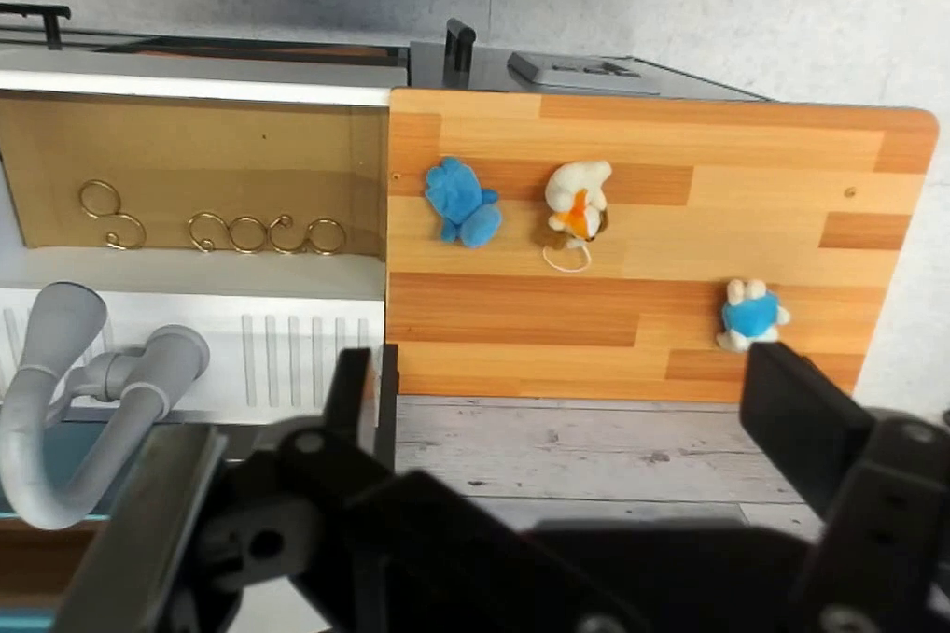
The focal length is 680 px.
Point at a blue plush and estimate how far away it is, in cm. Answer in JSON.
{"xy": [463, 203], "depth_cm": 49.4}
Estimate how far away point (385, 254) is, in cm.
53.2
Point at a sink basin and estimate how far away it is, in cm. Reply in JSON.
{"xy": [165, 161], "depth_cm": 58.5}
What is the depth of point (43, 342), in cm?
36.9
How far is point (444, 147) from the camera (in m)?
0.499
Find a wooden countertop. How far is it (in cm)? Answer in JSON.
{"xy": [744, 175], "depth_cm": 52.3}
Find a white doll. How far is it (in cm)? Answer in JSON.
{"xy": [579, 185], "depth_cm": 50.6}
